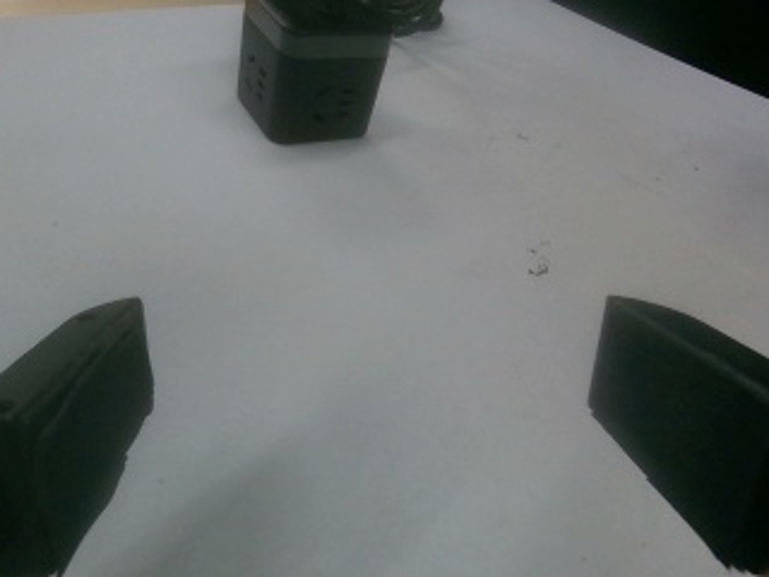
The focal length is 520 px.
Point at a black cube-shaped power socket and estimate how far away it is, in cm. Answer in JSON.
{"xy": [313, 42], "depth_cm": 23.0}
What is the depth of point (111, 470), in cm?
7.6
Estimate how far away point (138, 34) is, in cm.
32.1
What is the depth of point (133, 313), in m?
0.083
